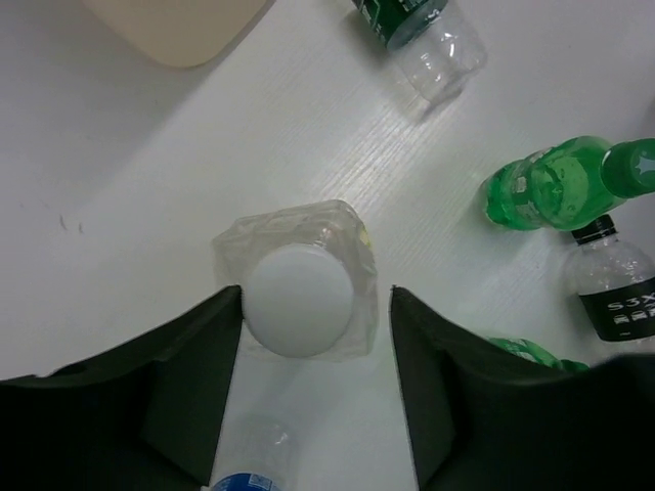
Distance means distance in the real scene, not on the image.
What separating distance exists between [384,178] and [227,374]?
0.897 ft

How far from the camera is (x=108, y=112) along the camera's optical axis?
35.8 cm

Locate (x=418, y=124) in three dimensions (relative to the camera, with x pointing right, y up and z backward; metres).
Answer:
(0.080, 0.112, -0.368)

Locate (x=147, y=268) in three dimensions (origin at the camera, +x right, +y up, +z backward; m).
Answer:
(-0.165, -0.020, -0.358)

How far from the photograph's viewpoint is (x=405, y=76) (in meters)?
0.367

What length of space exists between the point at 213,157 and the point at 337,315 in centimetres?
26.7

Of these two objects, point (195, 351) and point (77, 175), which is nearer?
point (195, 351)

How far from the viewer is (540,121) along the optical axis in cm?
37.2

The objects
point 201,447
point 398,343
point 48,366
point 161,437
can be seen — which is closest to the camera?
point 161,437

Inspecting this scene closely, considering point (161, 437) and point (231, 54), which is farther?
point (231, 54)

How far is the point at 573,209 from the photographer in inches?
10.31

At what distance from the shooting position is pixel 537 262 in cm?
37.1

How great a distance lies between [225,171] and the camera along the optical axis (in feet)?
1.184

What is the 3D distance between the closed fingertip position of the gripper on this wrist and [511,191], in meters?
0.225

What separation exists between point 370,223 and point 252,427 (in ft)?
0.700

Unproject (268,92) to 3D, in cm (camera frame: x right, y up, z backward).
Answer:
(-5.7, 13.9, -36.3)

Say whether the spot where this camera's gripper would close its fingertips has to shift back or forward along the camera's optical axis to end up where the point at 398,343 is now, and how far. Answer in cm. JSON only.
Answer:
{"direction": "back", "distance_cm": 2.4}

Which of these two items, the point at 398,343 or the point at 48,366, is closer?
the point at 398,343

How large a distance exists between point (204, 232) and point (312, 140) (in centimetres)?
12.8

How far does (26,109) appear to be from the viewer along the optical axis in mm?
355

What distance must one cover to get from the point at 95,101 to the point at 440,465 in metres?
0.403

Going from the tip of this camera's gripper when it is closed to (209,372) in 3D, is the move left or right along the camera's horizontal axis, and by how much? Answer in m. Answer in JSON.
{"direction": "left", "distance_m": 0.027}

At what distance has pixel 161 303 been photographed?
1.175 feet

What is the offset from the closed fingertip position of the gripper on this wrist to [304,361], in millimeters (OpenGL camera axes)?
(-18, -86, -213)

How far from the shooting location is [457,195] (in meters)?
0.369

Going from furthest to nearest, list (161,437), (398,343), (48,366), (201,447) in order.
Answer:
(48,366) > (398,343) > (201,447) > (161,437)

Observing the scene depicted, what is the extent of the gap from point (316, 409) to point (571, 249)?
0.279 meters
